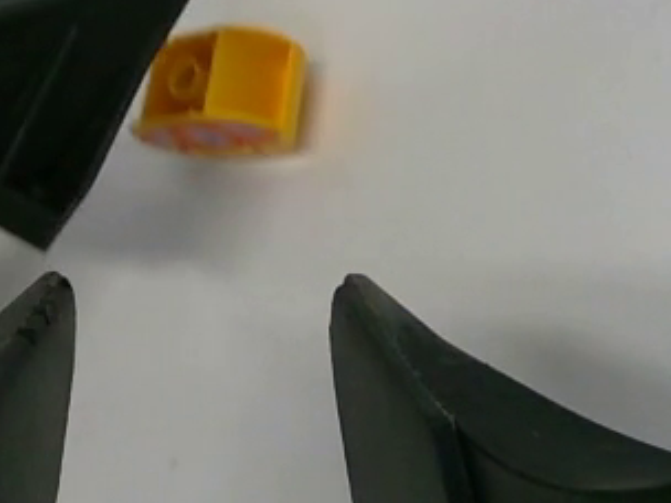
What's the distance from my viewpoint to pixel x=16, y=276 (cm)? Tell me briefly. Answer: 37.4 cm or so.
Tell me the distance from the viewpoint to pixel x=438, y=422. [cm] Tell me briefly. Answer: Close to 8.8 cm.
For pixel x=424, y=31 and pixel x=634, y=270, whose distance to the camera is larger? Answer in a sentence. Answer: The farther one is pixel x=424, y=31.
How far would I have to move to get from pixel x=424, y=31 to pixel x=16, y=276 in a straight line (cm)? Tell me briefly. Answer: 20.8 cm
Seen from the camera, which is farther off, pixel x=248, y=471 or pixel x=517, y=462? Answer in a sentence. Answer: I'd go with pixel x=248, y=471.
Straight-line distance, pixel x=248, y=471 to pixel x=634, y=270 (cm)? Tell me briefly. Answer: roughly 13.1 cm
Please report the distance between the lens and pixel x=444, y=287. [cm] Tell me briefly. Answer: Estimated at 26.1 cm.
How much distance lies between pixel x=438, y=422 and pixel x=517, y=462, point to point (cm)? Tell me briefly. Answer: About 1.4 cm, straight-line.
